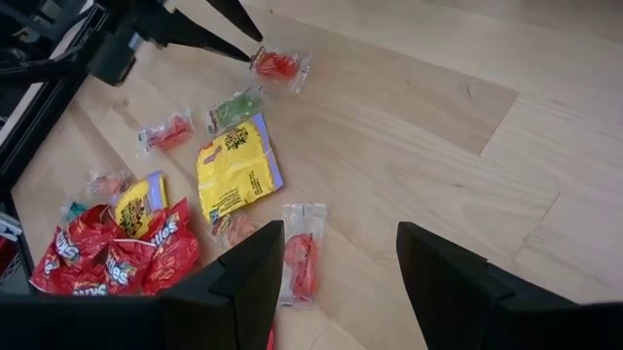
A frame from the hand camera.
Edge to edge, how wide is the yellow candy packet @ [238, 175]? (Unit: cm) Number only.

7.6

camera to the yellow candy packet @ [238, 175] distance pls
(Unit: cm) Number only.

26.7

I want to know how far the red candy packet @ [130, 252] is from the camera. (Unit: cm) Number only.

28.5

